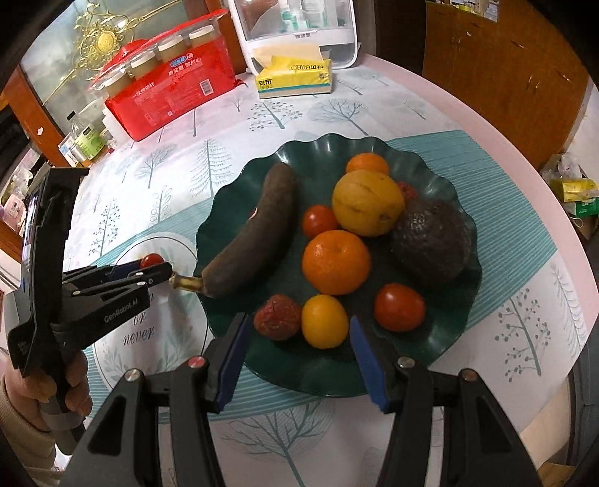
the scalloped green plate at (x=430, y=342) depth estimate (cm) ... 12.5
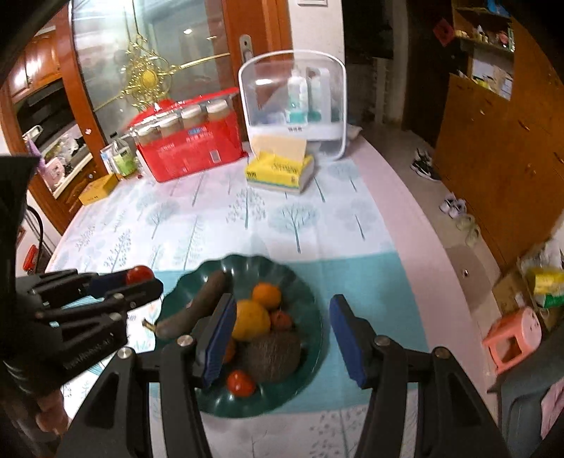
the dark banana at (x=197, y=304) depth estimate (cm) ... 27.3
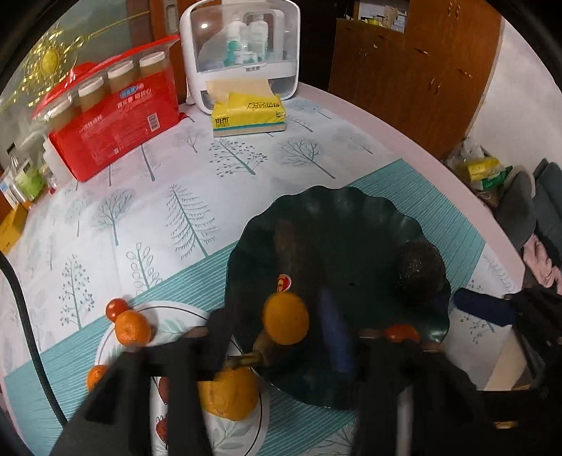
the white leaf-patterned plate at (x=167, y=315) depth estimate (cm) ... 19.1
